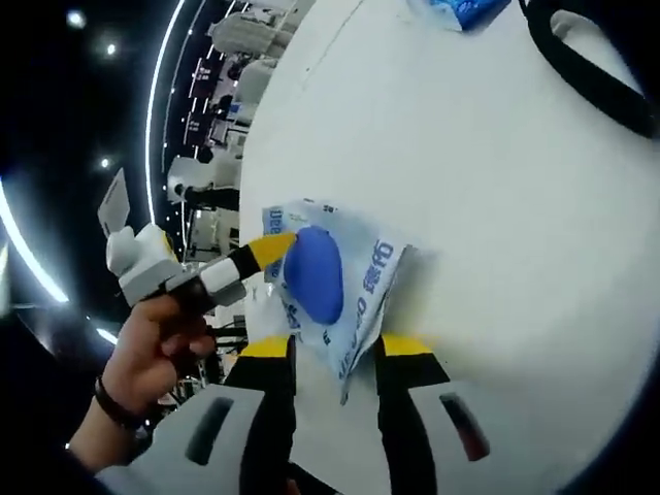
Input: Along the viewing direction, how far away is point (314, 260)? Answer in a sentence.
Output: Relative to the camera, point (314, 260) sits at a depth of 0.179 m.
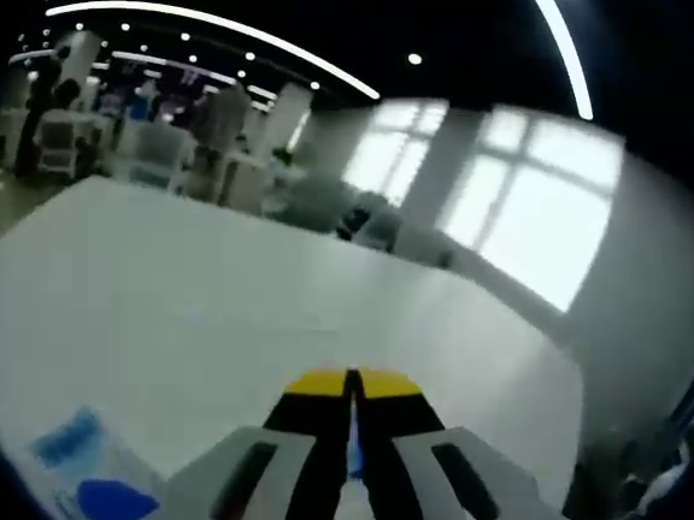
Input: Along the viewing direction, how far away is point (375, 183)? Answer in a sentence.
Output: Relative to the camera, point (375, 183) sits at a depth of 3.667 m.
